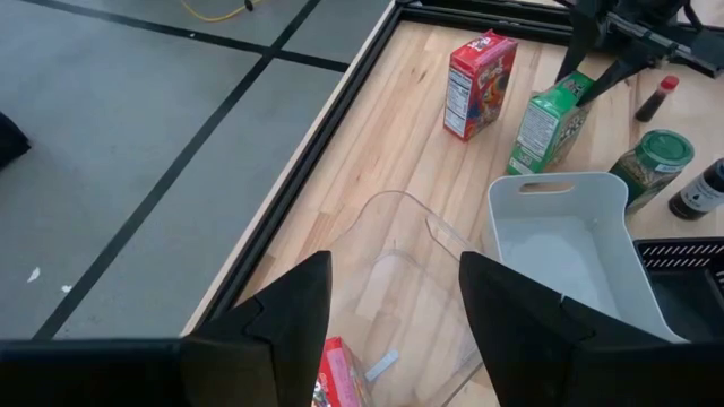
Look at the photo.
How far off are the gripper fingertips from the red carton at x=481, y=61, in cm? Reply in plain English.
Something like 37.6 cm.
